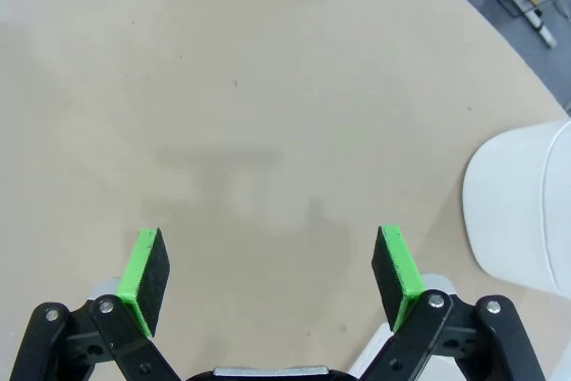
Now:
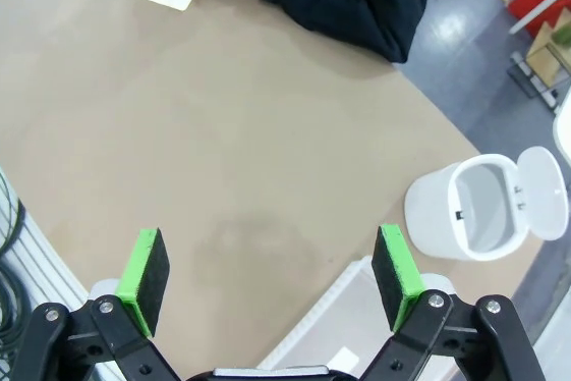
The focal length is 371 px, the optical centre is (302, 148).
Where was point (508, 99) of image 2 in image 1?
[491, 19]
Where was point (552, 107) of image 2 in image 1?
[537, 27]
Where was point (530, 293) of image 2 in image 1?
hidden
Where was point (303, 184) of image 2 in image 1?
[271, 192]
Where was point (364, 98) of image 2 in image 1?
[370, 2]
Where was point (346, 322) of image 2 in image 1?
out of view
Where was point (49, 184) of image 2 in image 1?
out of view
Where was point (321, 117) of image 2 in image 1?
[290, 45]
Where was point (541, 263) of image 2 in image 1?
hidden
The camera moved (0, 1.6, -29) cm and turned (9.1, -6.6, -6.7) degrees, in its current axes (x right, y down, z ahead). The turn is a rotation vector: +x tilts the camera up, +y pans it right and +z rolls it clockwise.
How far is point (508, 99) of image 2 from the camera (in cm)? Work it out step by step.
Same point in image 1: (491, 19)
Lens distortion: too large to triangulate
Estimated depth ≈ 168.7 cm
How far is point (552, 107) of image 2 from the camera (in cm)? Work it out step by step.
Same point in image 1: (537, 27)
Lens distortion: too large to triangulate
Estimated depth ≈ 169.1 cm
